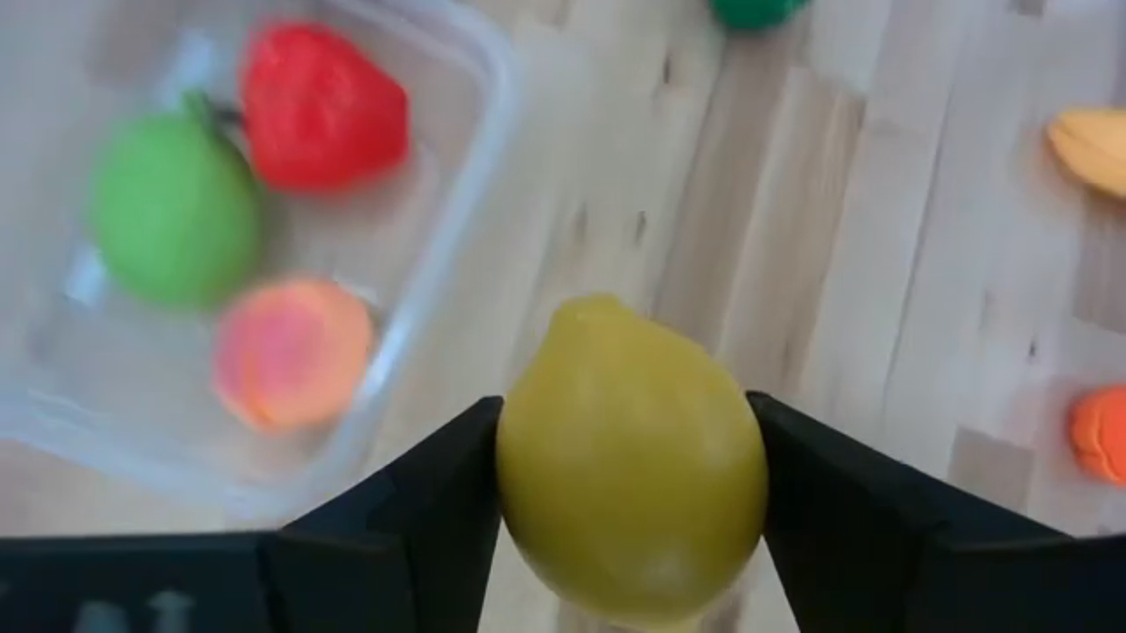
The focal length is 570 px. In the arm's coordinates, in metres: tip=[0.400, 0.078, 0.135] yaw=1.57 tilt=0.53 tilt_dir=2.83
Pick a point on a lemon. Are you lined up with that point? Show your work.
Lemon: at (628, 461)
Spot straight below the gripper: (620, 421)
Offset right in the picture ≈ -0.007 m
Offset up in the picture ≈ -0.005 m
Picture right, in the arm's axes = (cos(yaw), sin(yaw)) = (cos(1.57), sin(1.57)) = (0.001, 1.000)
Picture up, in the arm's axes = (-sin(yaw), cos(yaw)) = (-1.000, 0.001)
Move = offset right × picture right + offset up × picture up = -0.007 × (0.001, 1.000) + (-0.005) × (-1.000, 0.001) = (0.005, -0.007) m
Target = tip + move = (0.400, 0.078) + (0.005, -0.007) = (0.405, 0.071) m
Length of the move = √(0.005² + (-0.007)²) = 0.009 m
Lined up (within 0.02 m)? 0.009 < 0.02, so yes
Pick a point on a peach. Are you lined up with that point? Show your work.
Peach: at (292, 352)
Spot straight below the gripper: (620, 421)
Offset right in the picture ≈ -0.086 m
Offset up in the picture ≈ 0.021 m
Picture right, in the arm's axes = (cos(yaw), sin(yaw)) = (cos(1.57), sin(1.57)) = (0.001, 1.000)
Picture up, in the arm's axes = (-sin(yaw), cos(yaw)) = (-1.000, 0.001)
Move = offset right × picture right + offset up × picture up = -0.086 × (0.001, 1.000) + 0.021 × (-1.000, 0.001) = (-0.021, -0.086) m
Target = tip + move = (0.400, 0.078) + (-0.021, -0.086) = (0.379, -0.008) m
Length of the move = √((-0.021)² + (-0.086)²) = 0.089 m
Lined up (within 0.02 m)? 0.089 ≥ 0.02, so no
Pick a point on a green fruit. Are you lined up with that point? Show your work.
Green fruit: at (173, 204)
Spot straight below the gripper: (620, 421)
Offset right in the picture ≈ -0.124 m
Offset up in the picture ≈ 0.068 m
Picture right, in the arm's axes = (cos(yaw), sin(yaw)) = (cos(1.57), sin(1.57)) = (0.001, 1.000)
Picture up, in the arm's axes = (-sin(yaw), cos(yaw)) = (-1.000, 0.001)
Move = offset right × picture right + offset up × picture up = -0.124 × (0.001, 1.000) + 0.068 × (-1.000, 0.001) = (-0.068, -0.124) m
Target = tip + move = (0.400, 0.078) + (-0.068, -0.124) = (0.332, -0.046) m
Length of the move = √((-0.068)² + (-0.124)²) = 0.141 m
Lined up (within 0.02 m)? 0.141 ≥ 0.02, so no
